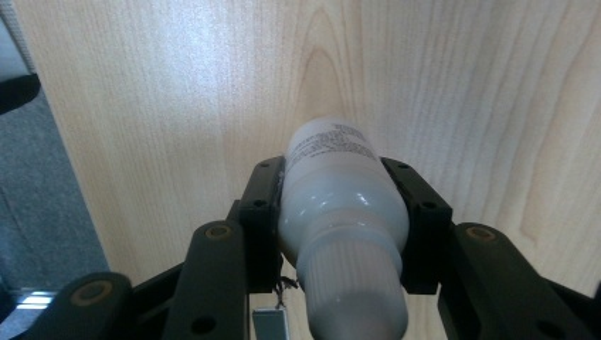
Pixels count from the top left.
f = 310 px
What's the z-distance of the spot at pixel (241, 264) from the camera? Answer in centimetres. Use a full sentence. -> The distance from the camera to the spot at pixel (241, 264) is 6.2 centimetres.
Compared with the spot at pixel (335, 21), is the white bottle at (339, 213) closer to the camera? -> Yes.
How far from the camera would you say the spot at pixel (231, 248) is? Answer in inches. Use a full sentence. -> The spot at pixel (231, 248) has a depth from the camera of 2.6 inches.
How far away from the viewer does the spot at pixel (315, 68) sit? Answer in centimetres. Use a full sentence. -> The estimated depth of the spot at pixel (315, 68) from the camera is 13.6 centimetres.
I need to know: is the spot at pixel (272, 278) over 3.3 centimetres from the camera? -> Yes.
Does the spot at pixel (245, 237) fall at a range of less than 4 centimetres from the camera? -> No.
